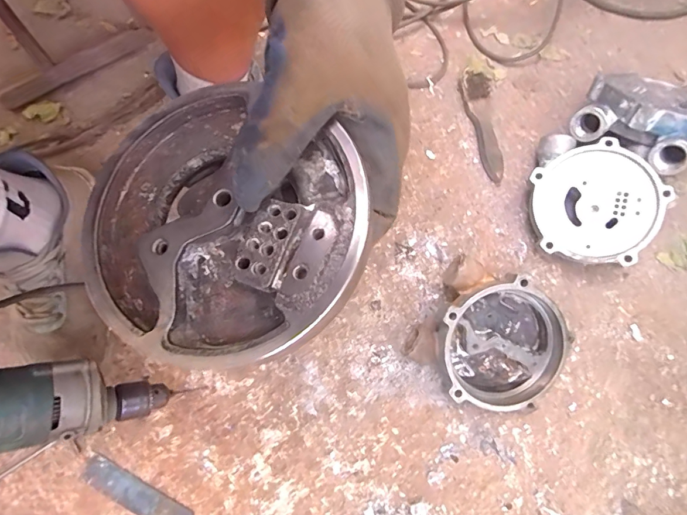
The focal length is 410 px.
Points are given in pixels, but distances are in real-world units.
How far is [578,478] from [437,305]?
0.29 m

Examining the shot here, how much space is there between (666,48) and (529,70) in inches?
9.97

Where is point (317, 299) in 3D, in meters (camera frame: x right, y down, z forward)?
(-0.012, 0.019, 0.182)

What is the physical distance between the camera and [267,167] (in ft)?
0.62

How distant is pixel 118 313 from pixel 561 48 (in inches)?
31.41

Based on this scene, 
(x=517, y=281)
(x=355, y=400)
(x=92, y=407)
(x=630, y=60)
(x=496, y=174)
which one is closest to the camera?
(x=92, y=407)

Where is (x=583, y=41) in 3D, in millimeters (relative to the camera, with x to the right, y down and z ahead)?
(419, -377, 719)

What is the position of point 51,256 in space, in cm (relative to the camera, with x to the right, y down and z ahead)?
(-33.8, -0.2, 48.0)

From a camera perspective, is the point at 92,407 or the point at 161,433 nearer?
the point at 92,407

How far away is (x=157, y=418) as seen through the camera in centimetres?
55.9

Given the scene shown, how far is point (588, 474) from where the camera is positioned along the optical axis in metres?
0.56

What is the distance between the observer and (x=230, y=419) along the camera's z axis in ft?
1.84

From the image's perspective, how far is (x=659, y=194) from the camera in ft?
1.81

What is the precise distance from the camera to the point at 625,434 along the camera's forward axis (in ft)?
1.86

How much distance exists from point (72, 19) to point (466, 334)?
2.706 feet

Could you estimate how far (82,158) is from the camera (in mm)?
655

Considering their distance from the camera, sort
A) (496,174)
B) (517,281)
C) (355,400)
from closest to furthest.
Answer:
(517,281) < (355,400) < (496,174)

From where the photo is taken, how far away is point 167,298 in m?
0.19

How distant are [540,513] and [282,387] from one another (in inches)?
15.00

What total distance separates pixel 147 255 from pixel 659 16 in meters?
0.95

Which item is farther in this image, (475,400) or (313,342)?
(313,342)

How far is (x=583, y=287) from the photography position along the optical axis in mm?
613
